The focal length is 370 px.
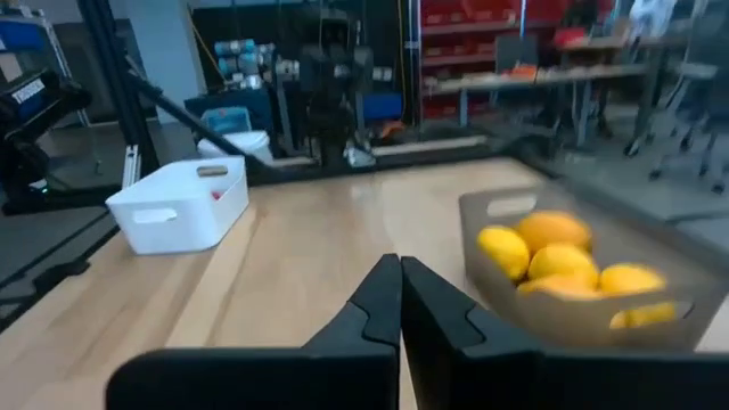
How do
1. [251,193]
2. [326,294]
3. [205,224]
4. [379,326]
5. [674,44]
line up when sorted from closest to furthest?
[379,326] < [326,294] < [205,224] < [251,193] < [674,44]

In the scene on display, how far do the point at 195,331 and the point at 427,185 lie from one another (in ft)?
1.479

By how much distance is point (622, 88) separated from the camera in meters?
3.669

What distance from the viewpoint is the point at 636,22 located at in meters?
3.423

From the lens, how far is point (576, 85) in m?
3.677

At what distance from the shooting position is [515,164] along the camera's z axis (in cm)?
74.0

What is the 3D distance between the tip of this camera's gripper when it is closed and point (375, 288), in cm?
2.9

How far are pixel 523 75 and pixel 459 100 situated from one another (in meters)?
0.604

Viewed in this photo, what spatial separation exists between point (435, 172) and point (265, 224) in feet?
1.152

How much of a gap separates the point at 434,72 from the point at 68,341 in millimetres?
3979

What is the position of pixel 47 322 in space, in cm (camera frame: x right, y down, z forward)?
(-33.4, 12.0, 38.3)

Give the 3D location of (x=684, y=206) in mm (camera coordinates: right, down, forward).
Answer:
(1995, -9, 2299)

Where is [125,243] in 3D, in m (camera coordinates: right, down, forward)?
(-0.361, 0.053, 0.550)

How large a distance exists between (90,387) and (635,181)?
3.311m

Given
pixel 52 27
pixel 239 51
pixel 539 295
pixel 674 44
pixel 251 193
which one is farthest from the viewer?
pixel 52 27

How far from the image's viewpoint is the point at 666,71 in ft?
10.706

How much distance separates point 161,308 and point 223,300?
0.218 ft

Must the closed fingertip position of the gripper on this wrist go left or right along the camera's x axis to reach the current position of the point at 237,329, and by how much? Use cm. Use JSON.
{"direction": "left", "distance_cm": 13.3}

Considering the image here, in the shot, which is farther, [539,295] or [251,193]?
[251,193]

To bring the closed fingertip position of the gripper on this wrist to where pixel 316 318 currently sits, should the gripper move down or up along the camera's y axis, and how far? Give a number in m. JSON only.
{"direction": "down", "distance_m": 0.088}

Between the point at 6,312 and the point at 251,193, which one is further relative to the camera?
the point at 251,193

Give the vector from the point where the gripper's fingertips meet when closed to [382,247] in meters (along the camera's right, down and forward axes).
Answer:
(0.009, 0.032, 0.362)

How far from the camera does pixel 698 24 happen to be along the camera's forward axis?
300.0cm

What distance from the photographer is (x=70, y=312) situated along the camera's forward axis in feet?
1.300

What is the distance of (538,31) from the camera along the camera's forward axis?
3760 mm

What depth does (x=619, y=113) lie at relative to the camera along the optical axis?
3.843 metres

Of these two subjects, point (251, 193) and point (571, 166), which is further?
point (571, 166)
